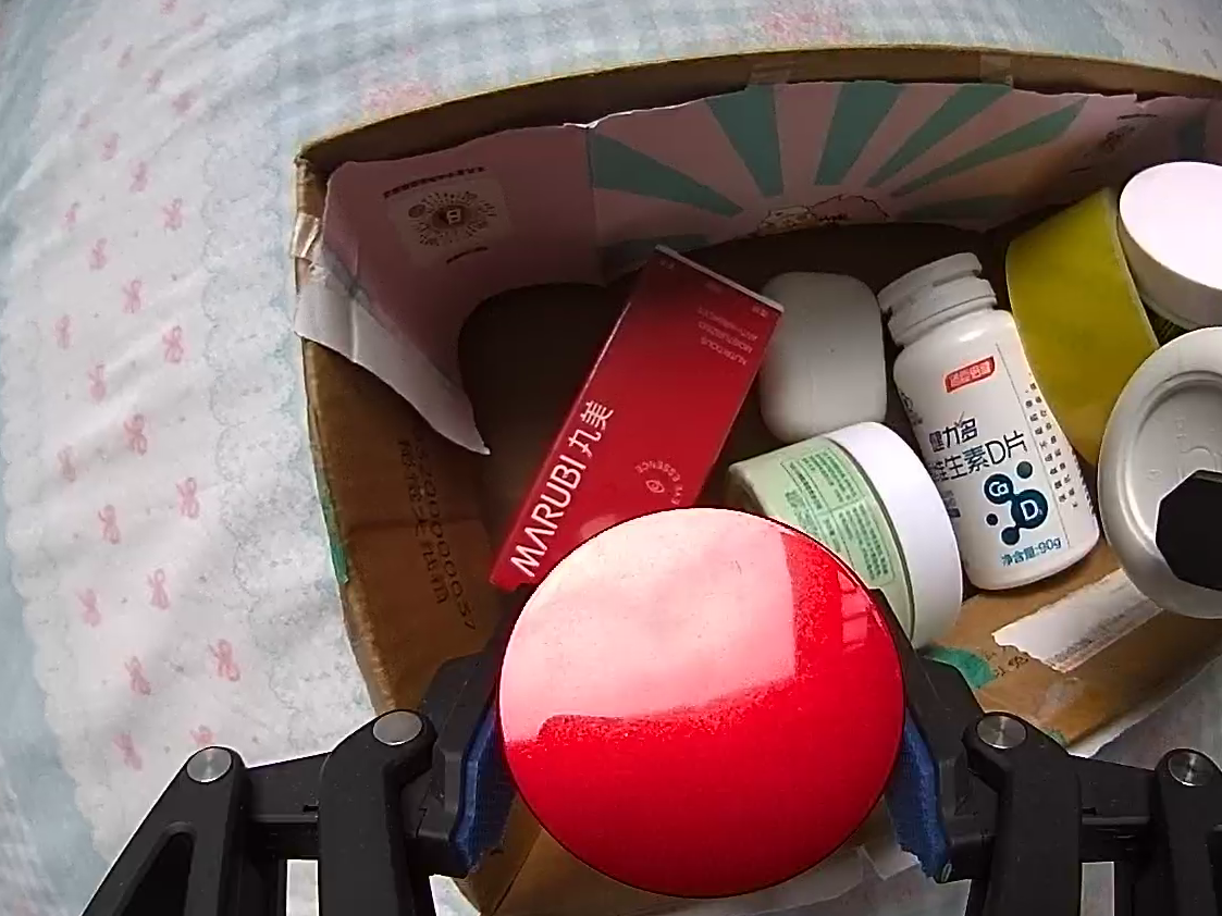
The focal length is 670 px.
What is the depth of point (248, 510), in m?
0.203
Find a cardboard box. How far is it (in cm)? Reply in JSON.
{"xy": [1068, 653], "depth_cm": 16.2}
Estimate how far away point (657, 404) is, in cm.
19.3
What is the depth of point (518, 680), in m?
0.080
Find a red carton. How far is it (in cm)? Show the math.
Position in the image: (650, 418)
Edge pixels: (569, 411), (705, 479)
Size in pixels = sqrt((705 - 569)^2 + (479 - 411)^2) = 152 px
Physical size ≈ 4.4 cm
Distance = focal length * physical size / size in pixels = 670 * 4.4 / 152 = 19.4 cm
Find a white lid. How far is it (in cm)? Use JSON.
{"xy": [916, 510], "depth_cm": 17.5}
